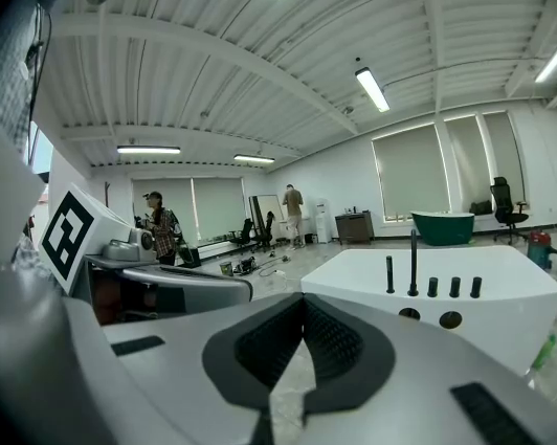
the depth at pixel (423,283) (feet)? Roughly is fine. 2 ft.
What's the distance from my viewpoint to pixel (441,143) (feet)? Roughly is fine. 7 ft.
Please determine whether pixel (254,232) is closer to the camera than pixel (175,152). No.
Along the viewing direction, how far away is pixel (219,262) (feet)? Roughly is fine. 15 ft.
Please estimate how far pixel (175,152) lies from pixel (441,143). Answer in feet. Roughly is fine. 19 ft.
